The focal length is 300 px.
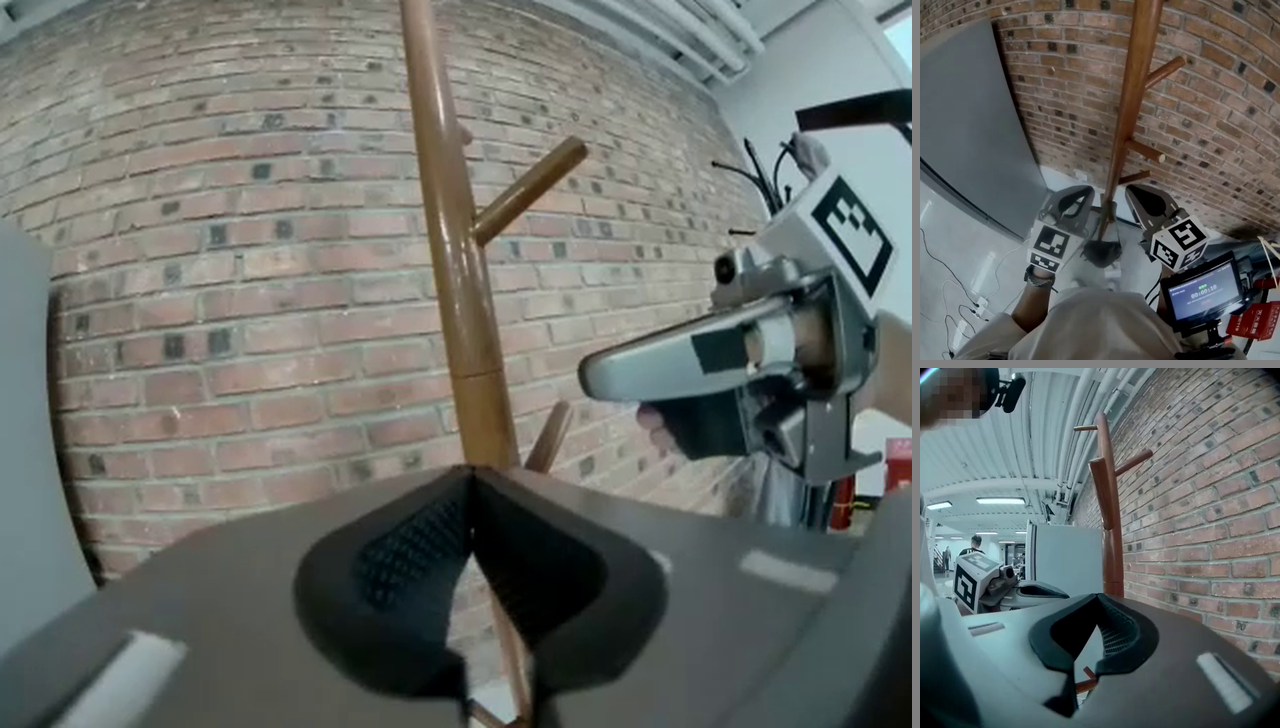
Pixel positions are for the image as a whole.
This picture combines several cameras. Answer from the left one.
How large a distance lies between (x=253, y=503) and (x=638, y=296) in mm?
896

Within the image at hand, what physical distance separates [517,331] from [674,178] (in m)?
0.88

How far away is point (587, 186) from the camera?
63.9cm

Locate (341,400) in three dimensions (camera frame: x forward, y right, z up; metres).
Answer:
(0.466, -0.178, -0.059)

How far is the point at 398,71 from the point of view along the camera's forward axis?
49.5cm

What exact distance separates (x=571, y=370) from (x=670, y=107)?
4.316 feet

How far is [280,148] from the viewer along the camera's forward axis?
0.43m

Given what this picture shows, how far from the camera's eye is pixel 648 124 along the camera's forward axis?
30.16 inches

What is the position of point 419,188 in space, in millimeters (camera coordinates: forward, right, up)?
(508, -73, 325)

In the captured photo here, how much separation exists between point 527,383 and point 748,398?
1.414ft

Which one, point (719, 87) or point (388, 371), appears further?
point (719, 87)

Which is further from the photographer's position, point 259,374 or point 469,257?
point 259,374

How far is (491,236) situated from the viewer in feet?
0.56

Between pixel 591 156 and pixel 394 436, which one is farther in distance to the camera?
pixel 591 156

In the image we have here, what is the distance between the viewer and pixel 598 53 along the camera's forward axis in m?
0.73

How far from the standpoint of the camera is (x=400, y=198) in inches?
19.58

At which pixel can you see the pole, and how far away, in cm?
(445,212), 16.5 cm

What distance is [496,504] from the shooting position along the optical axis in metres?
0.10
